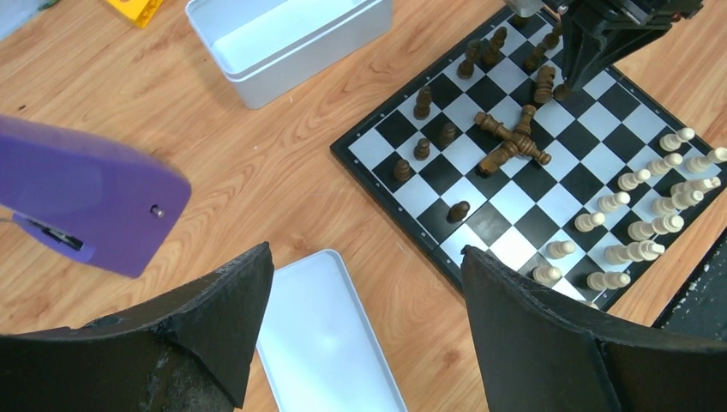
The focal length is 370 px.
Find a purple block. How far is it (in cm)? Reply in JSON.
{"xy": [97, 199], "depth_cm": 27.8}
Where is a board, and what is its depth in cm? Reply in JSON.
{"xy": [599, 129], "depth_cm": 36.5}
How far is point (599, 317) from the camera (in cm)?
8.2
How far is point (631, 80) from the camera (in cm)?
37.9
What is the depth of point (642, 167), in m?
0.355
